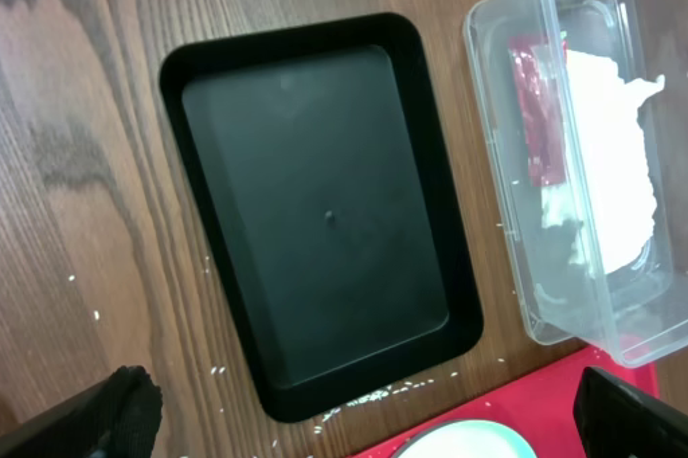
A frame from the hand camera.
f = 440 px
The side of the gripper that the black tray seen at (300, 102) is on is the left.
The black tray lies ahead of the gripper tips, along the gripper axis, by twenty-eight centimetres.
